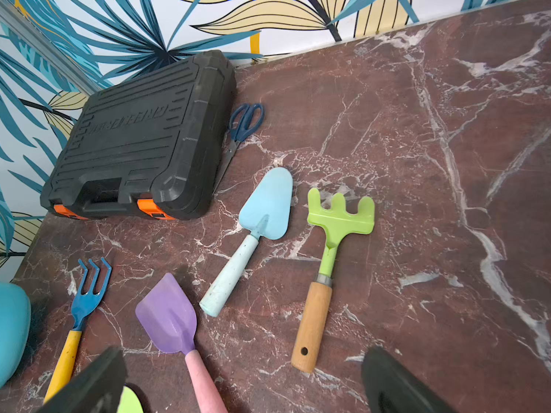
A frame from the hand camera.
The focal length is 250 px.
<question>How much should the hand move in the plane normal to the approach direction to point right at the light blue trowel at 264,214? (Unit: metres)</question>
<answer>right by 0.027 / down by 0.057</answer>
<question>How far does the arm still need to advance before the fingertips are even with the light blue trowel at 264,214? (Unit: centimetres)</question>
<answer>23.7</answer>
